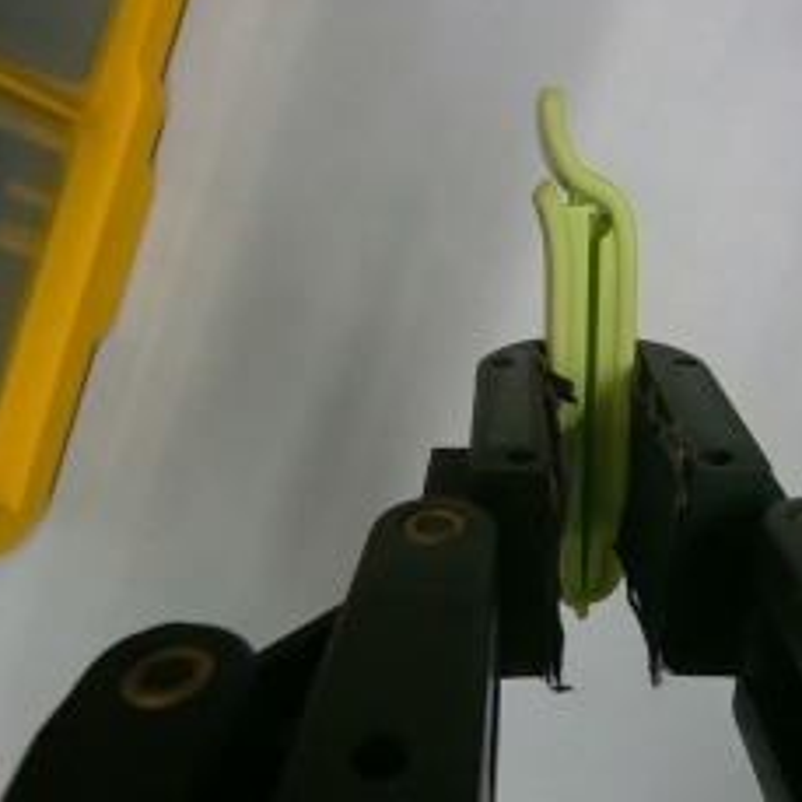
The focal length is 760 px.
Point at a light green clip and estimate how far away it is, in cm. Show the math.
Position in the image: (590, 232)
Endpoints: (552, 352), (636, 346)
Apparent size = sqrt((636 - 552)**2 + (352 - 346)**2) = 84 px
Real size ~ 1.1 cm
Distance from the camera = focal length * real size / apparent size = 760 * 1.1 / 84 = 10.0 cm
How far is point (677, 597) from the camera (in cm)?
7.8
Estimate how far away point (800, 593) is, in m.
0.062
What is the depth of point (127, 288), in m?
0.254
